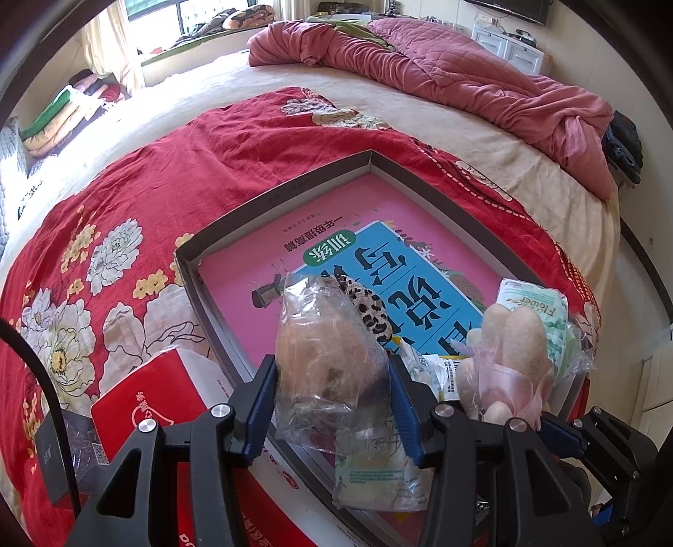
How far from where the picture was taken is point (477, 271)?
0.679ft

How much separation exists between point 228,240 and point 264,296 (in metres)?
0.066

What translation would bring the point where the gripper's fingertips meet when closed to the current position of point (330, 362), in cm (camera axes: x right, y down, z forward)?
(-0.1, -1.0, -4.0)

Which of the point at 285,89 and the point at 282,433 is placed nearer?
the point at 282,433

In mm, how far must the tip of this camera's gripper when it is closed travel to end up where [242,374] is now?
69

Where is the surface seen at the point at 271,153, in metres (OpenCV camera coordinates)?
(-0.080, -0.180, 0.288)

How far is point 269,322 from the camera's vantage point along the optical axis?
7.30 inches

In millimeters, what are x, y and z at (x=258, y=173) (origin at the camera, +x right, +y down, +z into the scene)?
(-91, -145, 277)

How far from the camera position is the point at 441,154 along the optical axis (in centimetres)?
28.7

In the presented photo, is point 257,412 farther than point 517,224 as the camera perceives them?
No

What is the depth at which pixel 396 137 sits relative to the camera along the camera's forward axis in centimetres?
28.5

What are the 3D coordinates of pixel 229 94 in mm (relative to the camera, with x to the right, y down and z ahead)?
(-271, -519, 479)

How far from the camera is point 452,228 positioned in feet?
0.736

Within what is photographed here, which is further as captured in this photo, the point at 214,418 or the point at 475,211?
the point at 475,211

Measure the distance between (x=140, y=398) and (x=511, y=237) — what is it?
12.84 inches

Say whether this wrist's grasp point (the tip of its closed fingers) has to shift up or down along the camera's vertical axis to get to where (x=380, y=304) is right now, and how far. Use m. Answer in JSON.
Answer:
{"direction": "up", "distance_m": 0.028}

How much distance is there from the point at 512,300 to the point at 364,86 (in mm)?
607

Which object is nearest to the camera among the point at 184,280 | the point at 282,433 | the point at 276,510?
the point at 276,510

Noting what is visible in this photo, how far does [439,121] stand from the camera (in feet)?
1.217

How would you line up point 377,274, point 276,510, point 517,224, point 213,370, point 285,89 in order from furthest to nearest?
point 285,89, point 517,224, point 377,274, point 213,370, point 276,510

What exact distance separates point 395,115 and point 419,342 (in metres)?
0.416

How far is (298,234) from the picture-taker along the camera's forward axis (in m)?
0.223

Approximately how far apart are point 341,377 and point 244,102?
0.564 metres

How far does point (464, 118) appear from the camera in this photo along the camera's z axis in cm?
39.3

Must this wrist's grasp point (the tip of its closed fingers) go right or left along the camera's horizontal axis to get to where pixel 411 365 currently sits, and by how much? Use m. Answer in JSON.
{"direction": "right", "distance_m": 0.042}

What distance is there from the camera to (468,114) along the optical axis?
0.408 metres

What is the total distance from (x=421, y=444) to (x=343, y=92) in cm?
62.0
